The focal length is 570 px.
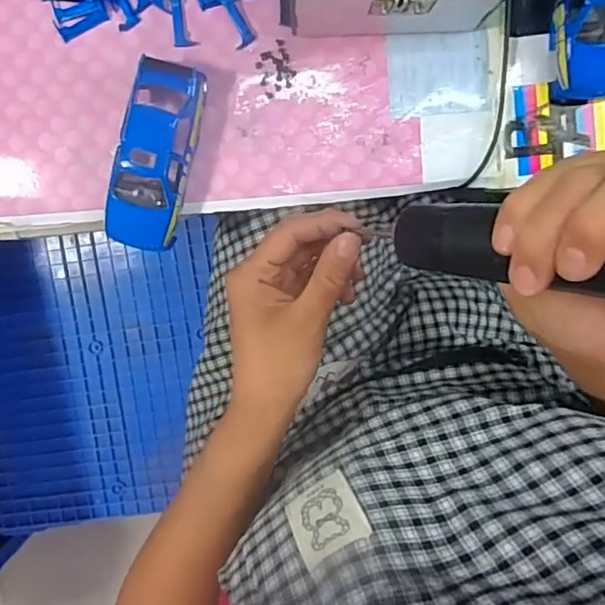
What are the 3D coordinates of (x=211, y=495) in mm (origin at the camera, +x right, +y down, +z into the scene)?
(-57, 116, 354)

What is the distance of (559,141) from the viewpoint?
1.328 ft

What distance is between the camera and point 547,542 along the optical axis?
0.895 feet

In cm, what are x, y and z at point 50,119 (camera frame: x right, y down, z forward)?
(-18.6, -13.5, 40.1)

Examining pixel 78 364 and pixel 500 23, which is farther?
pixel 78 364

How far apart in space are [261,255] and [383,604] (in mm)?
185

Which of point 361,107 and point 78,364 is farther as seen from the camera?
point 78,364

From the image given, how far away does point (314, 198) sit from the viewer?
1.360ft

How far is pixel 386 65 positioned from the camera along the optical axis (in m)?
0.392

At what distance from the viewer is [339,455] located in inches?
13.69

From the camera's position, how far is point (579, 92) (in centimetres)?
39.6

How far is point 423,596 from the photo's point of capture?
27.0 cm

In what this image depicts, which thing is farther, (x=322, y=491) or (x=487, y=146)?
(x=487, y=146)

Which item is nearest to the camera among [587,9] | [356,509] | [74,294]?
[356,509]

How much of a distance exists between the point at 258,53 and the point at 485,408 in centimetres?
27.9

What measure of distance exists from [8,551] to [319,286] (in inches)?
38.63

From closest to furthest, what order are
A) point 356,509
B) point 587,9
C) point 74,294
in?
point 356,509 < point 587,9 < point 74,294

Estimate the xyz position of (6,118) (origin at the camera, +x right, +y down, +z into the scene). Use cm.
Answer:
(-21.9, -13.6, 40.0)

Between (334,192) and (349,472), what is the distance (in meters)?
0.195

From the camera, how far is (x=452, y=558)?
0.932 feet

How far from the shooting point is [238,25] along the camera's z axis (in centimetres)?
38.7

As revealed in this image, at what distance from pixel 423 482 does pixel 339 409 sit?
5.82 inches

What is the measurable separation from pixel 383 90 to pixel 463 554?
290 millimetres
